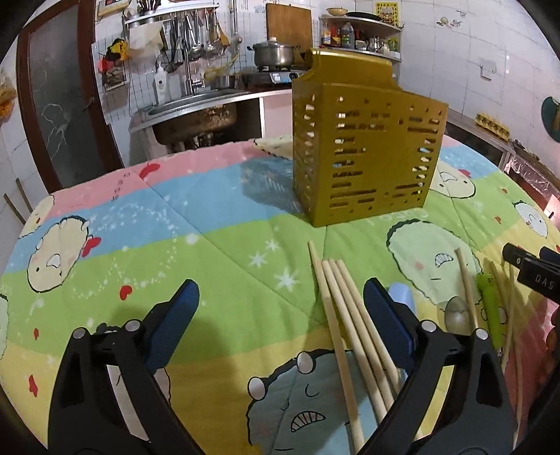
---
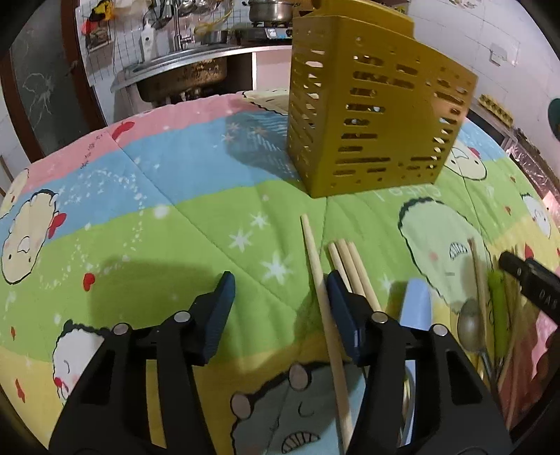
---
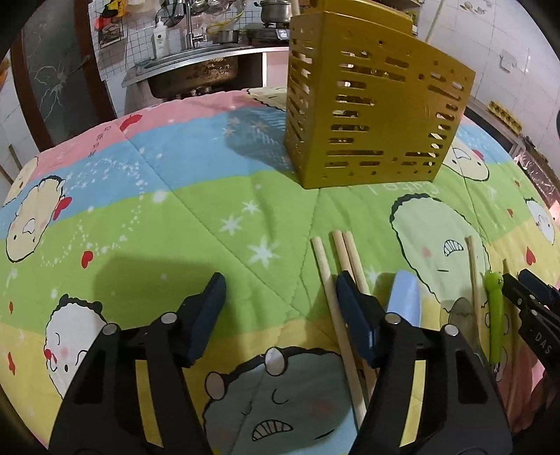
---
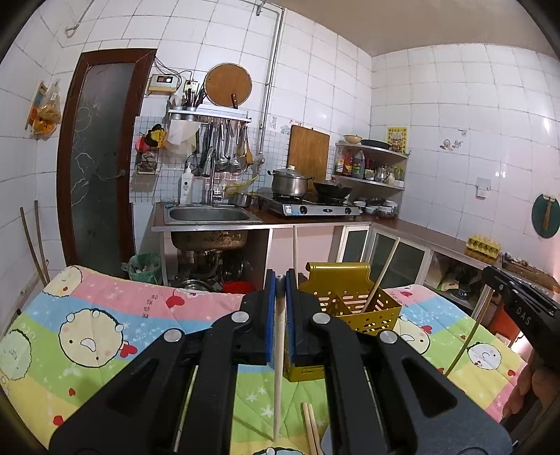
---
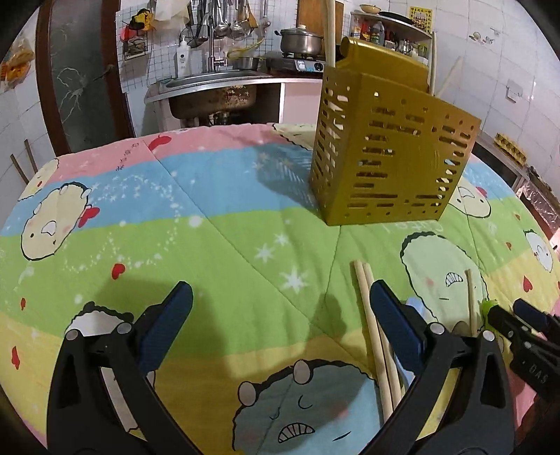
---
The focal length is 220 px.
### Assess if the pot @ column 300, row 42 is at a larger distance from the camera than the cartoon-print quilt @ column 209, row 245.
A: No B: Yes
B

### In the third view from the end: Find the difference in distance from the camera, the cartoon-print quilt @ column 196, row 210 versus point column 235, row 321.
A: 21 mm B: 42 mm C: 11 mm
B

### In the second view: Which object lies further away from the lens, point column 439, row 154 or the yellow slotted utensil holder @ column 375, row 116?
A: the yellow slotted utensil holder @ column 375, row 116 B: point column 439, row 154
B

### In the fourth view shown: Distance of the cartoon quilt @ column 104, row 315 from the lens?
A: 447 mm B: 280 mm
B

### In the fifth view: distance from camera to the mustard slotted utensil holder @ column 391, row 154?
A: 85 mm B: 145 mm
B

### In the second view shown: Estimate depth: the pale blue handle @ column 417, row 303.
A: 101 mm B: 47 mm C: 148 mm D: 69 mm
A

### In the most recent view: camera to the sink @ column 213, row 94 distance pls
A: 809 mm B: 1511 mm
A

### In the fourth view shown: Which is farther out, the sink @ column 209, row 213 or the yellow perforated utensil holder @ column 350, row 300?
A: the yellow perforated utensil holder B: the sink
B

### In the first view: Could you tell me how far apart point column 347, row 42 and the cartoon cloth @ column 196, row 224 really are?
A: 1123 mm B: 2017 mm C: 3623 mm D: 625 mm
B

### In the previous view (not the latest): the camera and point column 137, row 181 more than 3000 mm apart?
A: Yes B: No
B

